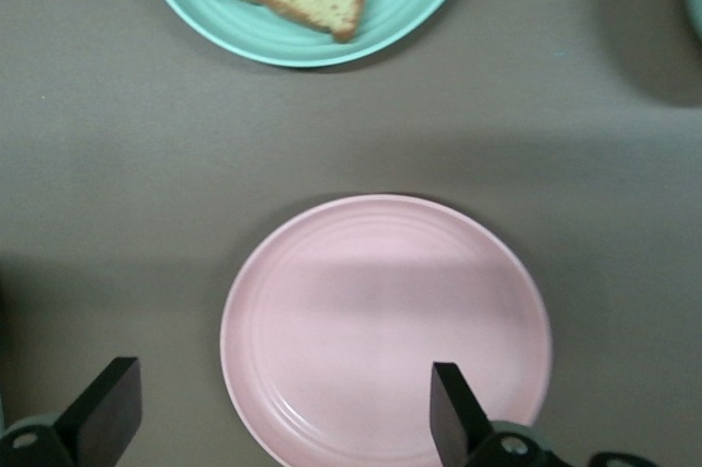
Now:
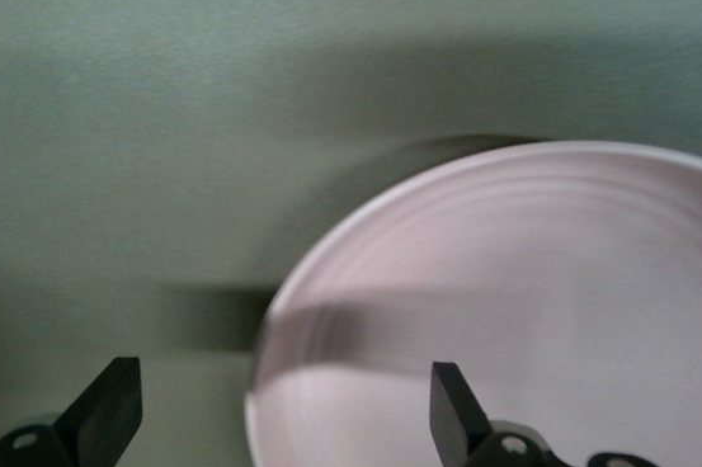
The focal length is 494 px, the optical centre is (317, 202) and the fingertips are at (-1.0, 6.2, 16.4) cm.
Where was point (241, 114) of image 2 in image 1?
[222, 181]
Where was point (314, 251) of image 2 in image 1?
[257, 251]
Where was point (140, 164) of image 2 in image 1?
[164, 207]
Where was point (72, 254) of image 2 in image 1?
[120, 259]
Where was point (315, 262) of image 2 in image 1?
[257, 257]
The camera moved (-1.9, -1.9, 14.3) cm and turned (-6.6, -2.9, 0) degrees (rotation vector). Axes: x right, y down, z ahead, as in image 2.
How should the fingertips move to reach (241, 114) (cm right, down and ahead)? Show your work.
In image 1: (222, 181)
Lens distortion: small, but the point shifts too little to triangulate reliably
Estimated depth: about 16.4 cm
Right of the camera = (x - centre x) * depth / focal length = (241 - 317) * 16.4 / 494 = -2.5 cm
Down from the camera = (y - centre y) * depth / focal length = (114 - 202) * 16.4 / 494 = -2.9 cm
Offset = (right, down, depth) - fingertips = (-2.5, -2.9, 16.4) - (-1.0, 6.2, 16.4) = (-1.5, -9.1, 0.0) cm
Is that point where the fingertips would close? no
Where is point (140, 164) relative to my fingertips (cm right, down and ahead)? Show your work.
In image 1: (164, 207)
Lens distortion: small
Corrected for the turn = (164, 207) rotated by (6.6, 2.9, 0) degrees = (190, 150)
Disparity in x = 190 - 140 = 50 px
Pixels from centre = 190 - 317 = -127 px
Depth = (focal length * move right - pixels from centre * move ahead) / disparity = (494 * (-1.9) - (-127) * 14.3) / 50 = (-938.6 - (-1816.1)) / 50 = 877.5 / 50 = 17.6 cm
Right of the camera = (x - centre x) * depth / focal length = (140 - 317) * 17.6 / 494 = -6.3 cm
Down from the camera = (y - centre y) * depth / focal length = (164 - 202) * 17.6 / 494 = -1.4 cm
Offset = (right, down, depth) - fingertips = (-6.3, -1.4, 17.6) - (-1.0, 6.2, 16.4) = (-5.3, -7.6, 1.2) cm
Is that point where the fingertips would close? no
